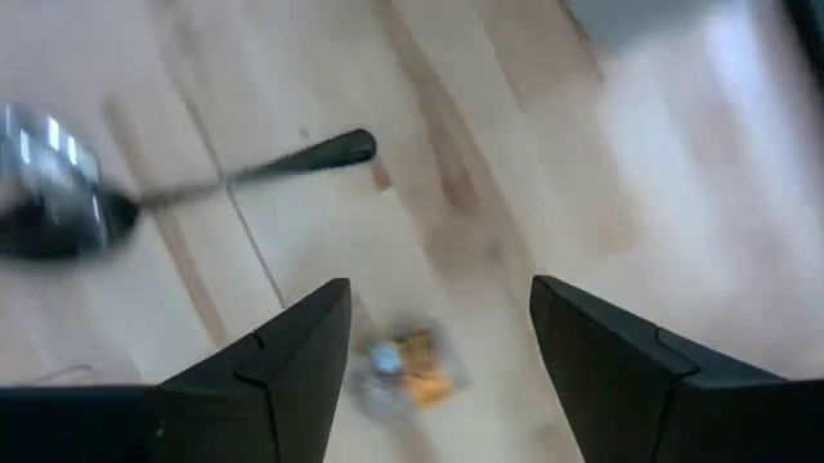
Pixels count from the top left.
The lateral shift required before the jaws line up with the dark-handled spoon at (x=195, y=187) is 13.2 cm to the left.
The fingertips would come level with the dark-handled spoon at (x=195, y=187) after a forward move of 13.2 cm.
